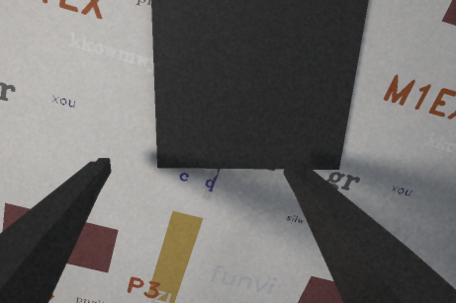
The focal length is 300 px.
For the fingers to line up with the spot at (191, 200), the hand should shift 0.3 cm to the left.
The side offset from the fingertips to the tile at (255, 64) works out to 2.6 cm to the right.
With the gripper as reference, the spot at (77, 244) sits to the left.
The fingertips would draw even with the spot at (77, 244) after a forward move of 2.1 cm.
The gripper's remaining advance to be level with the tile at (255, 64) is 2.0 cm.
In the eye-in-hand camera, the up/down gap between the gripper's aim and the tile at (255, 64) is 4.0 cm up.
